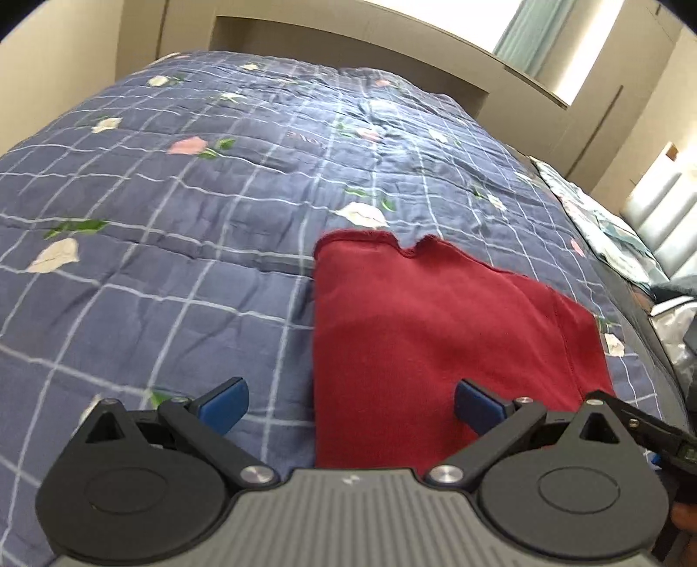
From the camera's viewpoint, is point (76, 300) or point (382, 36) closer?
point (76, 300)

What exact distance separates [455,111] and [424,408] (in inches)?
40.17

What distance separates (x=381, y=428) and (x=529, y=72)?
2391 mm

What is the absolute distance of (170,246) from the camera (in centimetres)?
22.1

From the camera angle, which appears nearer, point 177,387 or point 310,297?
point 177,387

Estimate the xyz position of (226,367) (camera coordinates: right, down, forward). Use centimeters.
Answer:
(-7.4, 3.8, 17.9)

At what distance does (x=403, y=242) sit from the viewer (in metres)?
0.304

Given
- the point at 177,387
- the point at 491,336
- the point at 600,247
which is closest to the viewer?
the point at 177,387

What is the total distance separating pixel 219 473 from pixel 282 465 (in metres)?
0.103

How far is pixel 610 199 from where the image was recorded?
60.15 inches

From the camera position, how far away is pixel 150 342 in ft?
0.554

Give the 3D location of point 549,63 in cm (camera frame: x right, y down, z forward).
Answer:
(131.1, -159.5, 139.7)

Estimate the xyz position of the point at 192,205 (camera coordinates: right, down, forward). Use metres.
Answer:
(-0.145, -0.088, 0.259)

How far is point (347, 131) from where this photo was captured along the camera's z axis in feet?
1.619

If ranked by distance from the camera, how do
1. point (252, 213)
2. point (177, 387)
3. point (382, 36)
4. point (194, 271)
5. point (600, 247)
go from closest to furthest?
point (177, 387)
point (194, 271)
point (252, 213)
point (600, 247)
point (382, 36)

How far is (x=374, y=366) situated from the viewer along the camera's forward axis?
0.154 m

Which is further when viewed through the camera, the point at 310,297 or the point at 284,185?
the point at 284,185

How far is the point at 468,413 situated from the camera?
12.6 cm

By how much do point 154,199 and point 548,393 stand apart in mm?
345

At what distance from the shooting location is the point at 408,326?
169mm

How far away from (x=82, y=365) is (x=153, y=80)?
0.651 meters

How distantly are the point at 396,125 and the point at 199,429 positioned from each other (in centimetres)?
65.4

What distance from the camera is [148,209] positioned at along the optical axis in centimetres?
23.6
